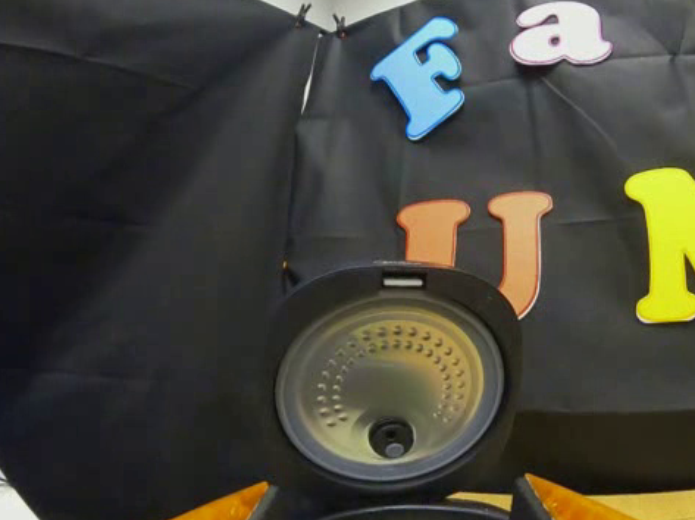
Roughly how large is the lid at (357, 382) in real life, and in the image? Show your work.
Physical size ≈ 20.7 cm
Edge pixels: (265, 382), (516, 382)
Size in pixels = 516 - 265 = 251 px
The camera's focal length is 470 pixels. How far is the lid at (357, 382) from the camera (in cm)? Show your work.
Depth = focal length · physical size / size in pixels = 470 · 20.7 / 251 = 38.8 cm
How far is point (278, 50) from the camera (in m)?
1.033
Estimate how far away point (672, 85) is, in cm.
67.4
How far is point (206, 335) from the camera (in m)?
0.891
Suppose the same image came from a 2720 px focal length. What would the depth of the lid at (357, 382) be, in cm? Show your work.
Depth = focal length · physical size / size in pixels = 2720 · 20.7 / 251 = 224.3 cm
